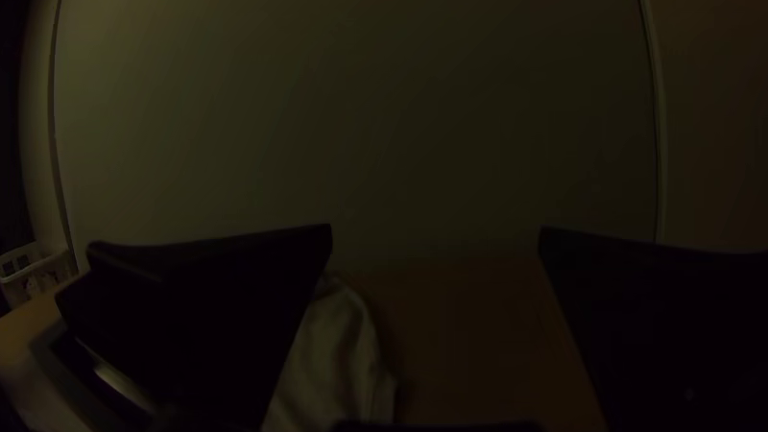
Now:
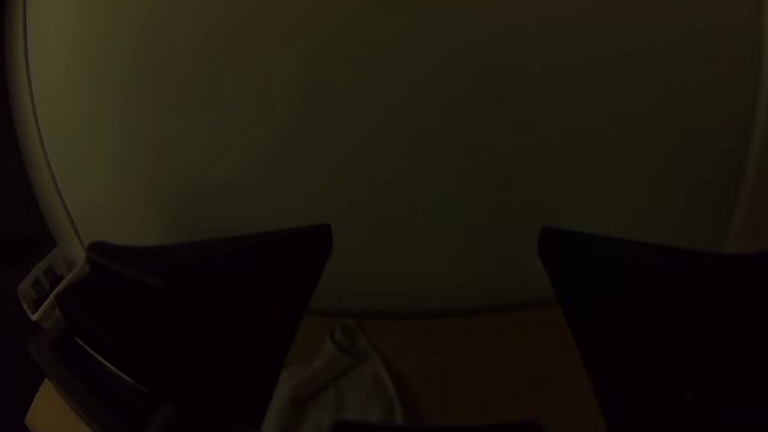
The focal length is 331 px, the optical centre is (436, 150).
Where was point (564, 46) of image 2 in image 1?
[483, 51]
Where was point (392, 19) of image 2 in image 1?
[377, 35]
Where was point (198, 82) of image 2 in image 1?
[236, 69]
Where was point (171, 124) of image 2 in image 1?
[204, 101]
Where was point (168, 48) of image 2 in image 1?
[216, 44]
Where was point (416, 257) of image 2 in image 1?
[383, 211]
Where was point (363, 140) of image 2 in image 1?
[351, 112]
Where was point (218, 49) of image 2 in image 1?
[257, 47]
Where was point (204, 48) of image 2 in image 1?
[247, 45]
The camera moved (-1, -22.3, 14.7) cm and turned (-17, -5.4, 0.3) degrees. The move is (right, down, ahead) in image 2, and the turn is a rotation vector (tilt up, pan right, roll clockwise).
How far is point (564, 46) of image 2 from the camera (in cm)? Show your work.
Same point in image 1: (483, 51)
Lens distortion: too large to triangulate
Estimated depth ~ 34.7 cm
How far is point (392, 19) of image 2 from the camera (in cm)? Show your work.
Same point in image 1: (377, 35)
Lens distortion: too large to triangulate
Estimated depth ~ 34.2 cm
